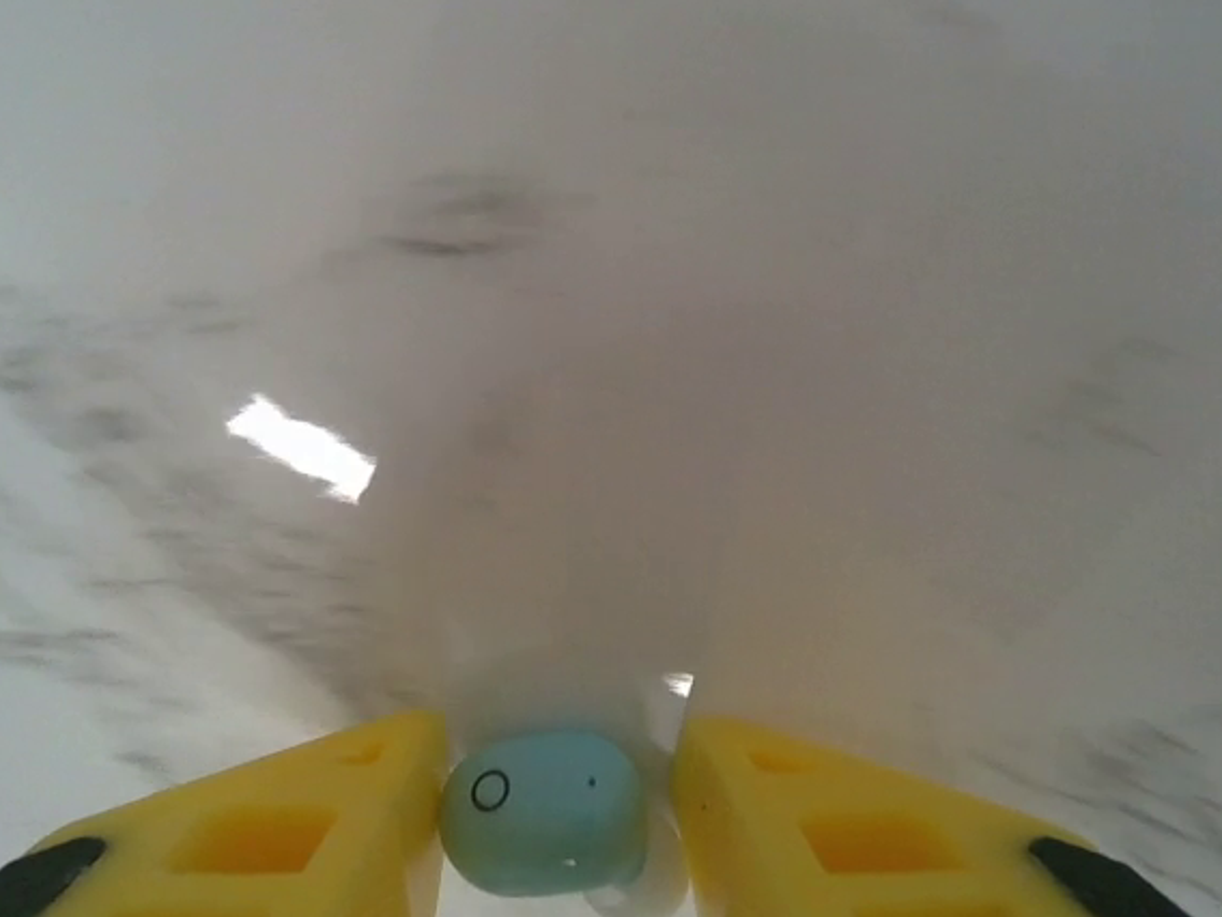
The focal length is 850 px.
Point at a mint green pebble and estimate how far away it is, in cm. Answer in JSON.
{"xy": [545, 810], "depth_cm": 8.8}
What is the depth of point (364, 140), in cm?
7.5
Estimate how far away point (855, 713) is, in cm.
8.7
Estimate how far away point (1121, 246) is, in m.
0.069
